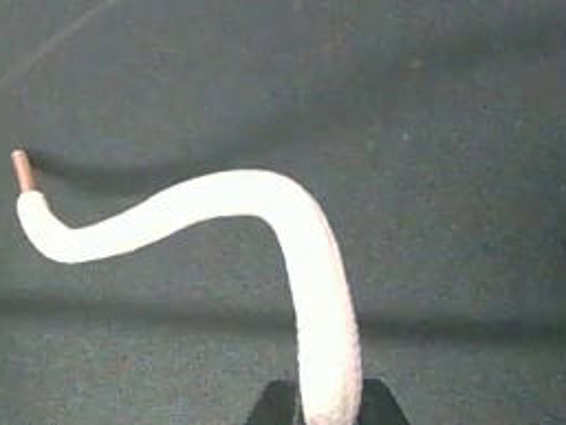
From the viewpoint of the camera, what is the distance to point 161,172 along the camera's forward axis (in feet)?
0.539

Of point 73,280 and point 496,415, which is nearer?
point 496,415

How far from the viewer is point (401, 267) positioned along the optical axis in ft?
0.467

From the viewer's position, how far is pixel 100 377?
0.166 m

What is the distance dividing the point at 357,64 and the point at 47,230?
0.232 feet

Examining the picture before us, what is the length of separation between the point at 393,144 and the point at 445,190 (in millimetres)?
12

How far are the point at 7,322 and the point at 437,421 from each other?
89mm

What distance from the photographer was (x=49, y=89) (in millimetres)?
178

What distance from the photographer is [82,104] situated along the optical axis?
174 mm

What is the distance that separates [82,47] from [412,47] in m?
0.070

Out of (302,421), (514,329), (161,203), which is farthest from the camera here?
(161,203)

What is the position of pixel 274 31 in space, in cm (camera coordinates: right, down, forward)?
(-0.2, -3.3, 15.7)

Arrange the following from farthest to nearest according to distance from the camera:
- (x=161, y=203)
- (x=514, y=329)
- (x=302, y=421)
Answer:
(x=161, y=203), (x=514, y=329), (x=302, y=421)

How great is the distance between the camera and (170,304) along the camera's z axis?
160mm

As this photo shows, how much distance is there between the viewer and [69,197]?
17.3 cm

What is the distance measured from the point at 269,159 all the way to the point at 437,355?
45mm

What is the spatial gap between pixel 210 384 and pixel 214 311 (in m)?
0.013

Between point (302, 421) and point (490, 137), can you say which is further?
point (490, 137)

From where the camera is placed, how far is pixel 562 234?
13.2cm

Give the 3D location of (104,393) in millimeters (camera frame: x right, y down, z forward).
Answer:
(-33, 33, 165)

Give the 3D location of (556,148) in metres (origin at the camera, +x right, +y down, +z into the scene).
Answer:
(0.043, -0.010, 0.133)

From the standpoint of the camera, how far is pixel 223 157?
6.25 inches

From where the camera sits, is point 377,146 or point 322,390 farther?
point 377,146
